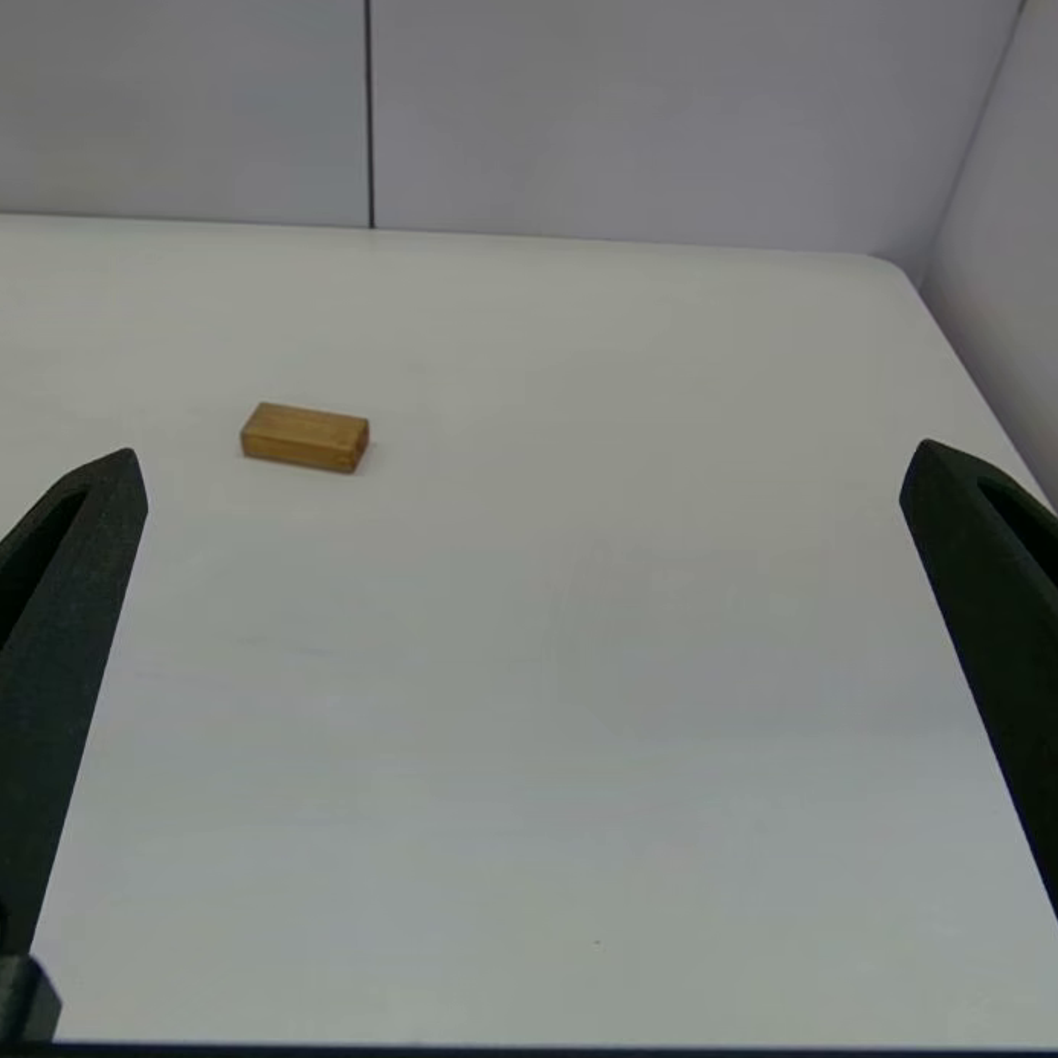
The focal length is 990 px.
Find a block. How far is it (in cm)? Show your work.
Location: (309, 438)
Edge pixels: (245, 427), (366, 447)
Size in the image = √((366 - 245)² + (447 - 427)²) = 123 px
True size ≈ 6.2 cm
Distance from the camera = focal length · true size / size in the image = 990 · 6.2 / 123 = 49.9 cm
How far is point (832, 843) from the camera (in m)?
0.333
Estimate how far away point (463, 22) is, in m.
0.590
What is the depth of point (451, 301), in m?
0.619
